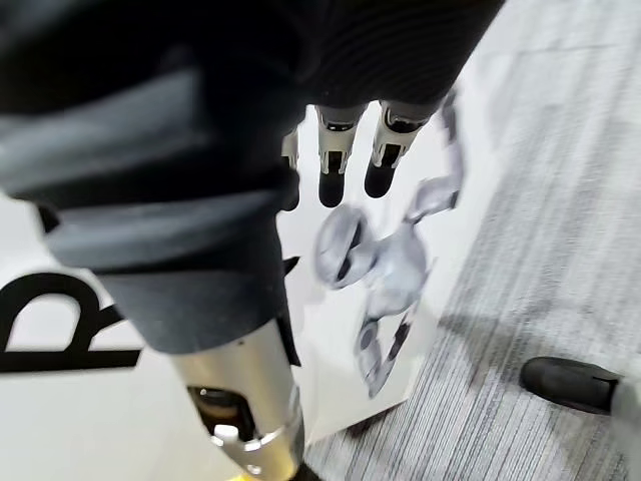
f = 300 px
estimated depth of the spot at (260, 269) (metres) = 0.075
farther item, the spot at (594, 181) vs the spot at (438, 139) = spot at (594, 181)
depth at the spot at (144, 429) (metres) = 0.179
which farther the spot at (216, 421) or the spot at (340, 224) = spot at (340, 224)
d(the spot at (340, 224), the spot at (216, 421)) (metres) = 0.185
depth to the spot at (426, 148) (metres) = 0.302
